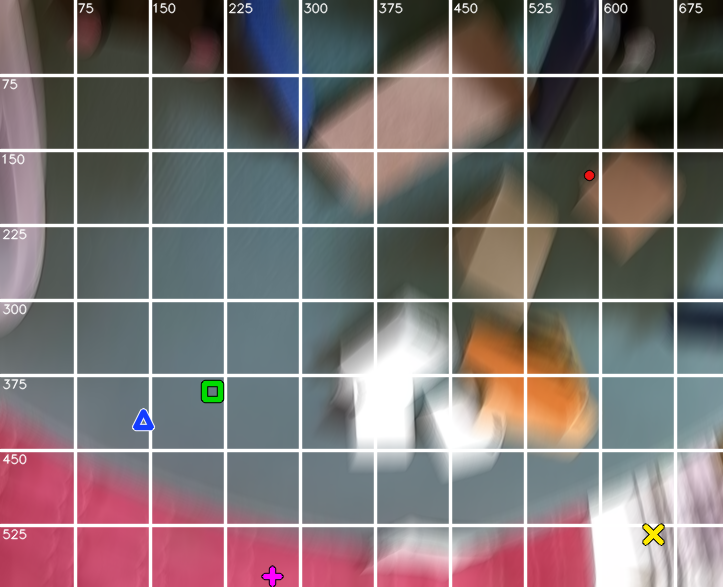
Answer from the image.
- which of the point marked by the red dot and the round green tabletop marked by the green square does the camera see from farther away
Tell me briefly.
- the round green tabletop marked by the green square
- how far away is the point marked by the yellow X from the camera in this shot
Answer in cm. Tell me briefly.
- Around 133.4 centimeters.
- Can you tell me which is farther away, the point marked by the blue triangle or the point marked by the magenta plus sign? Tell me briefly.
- That's the point marked by the magenta plus sign.
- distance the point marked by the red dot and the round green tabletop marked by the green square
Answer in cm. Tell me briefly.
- Straight line: 21.7 centimeters.
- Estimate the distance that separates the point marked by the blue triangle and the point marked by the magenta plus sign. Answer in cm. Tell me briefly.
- Best guess: 28.8 centimeters.
